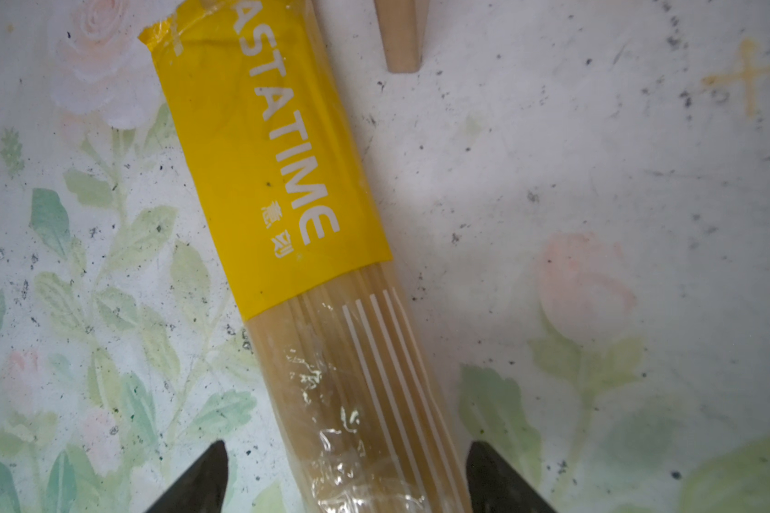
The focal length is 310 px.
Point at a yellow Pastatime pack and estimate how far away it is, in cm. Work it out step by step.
Position in the image: (245, 76)
Endpoints: (189, 168), (344, 112)
Size in pixels = √((344 - 189)² + (168 - 112)²) = 165 px
Actual size ≈ 7.7 cm
Distance = focal length × actual size / size in pixels = 310 × 7.7 / 165 = 14.5 cm
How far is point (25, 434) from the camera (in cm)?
21.2
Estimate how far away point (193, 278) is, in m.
0.176
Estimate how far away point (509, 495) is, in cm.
7.1
